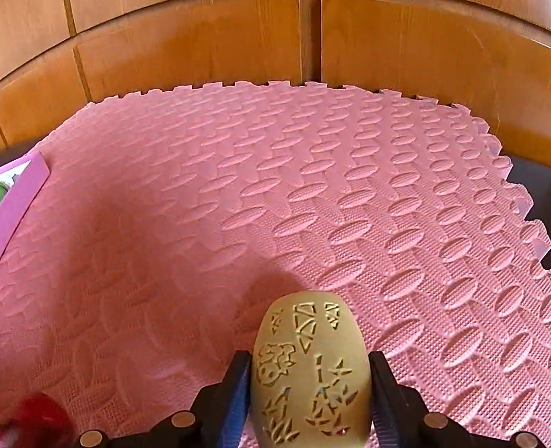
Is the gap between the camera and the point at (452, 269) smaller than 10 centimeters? No.
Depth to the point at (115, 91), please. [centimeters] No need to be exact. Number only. 44
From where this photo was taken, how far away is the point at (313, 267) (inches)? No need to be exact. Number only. 6
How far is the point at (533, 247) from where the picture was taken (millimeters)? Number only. 159
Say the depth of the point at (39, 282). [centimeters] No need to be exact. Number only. 17
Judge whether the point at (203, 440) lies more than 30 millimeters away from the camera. Yes.
